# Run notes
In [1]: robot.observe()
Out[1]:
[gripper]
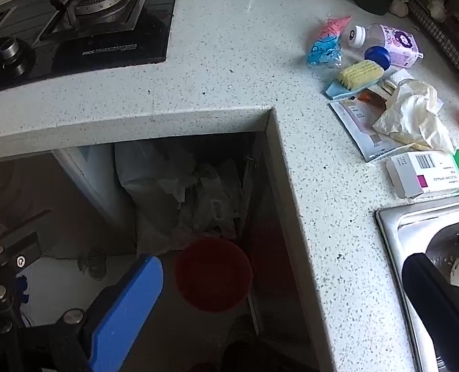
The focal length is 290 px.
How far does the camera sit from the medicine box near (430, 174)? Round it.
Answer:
The depth of the medicine box near (430, 174) is 27cm.
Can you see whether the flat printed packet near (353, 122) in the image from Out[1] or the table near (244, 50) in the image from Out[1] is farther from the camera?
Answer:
Given the flat printed packet near (353, 122) in the image from Out[1] and the table near (244, 50) in the image from Out[1], the farther one from the lens is the table.
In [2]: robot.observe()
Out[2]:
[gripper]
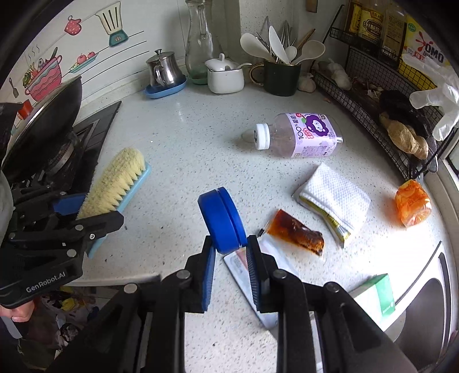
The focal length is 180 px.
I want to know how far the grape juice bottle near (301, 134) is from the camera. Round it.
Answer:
The photo places the grape juice bottle near (301, 134) at a depth of 22cm.
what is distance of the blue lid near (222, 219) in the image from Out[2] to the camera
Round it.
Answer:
The blue lid near (222, 219) in the image from Out[2] appears at a camera distance of 11cm.
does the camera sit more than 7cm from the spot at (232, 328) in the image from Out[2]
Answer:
Yep.
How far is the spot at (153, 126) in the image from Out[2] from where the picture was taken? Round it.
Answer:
Measured from the camera, the spot at (153, 126) in the image from Out[2] is 33cm away.
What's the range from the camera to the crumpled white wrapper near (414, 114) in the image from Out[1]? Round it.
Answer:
The range from the camera to the crumpled white wrapper near (414, 114) in the image from Out[1] is 29cm.
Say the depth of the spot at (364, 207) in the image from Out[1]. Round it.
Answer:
The camera sees the spot at (364, 207) in the image from Out[1] at a depth of 28cm.
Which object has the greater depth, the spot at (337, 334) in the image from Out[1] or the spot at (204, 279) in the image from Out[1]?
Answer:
As for the spot at (337, 334) in the image from Out[1] and the spot at (204, 279) in the image from Out[1], the farther away is the spot at (204, 279) in the image from Out[1].
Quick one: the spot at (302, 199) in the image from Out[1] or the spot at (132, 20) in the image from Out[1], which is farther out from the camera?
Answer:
Of the spot at (132, 20) in the image from Out[1] and the spot at (302, 199) in the image from Out[1], the camera is farther from the spot at (132, 20) in the image from Out[1].
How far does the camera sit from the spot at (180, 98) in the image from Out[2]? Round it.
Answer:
The depth at the spot at (180, 98) in the image from Out[2] is 38cm.
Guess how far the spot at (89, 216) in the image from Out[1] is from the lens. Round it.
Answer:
Judging by eye, the spot at (89, 216) in the image from Out[1] is 64cm from the camera.
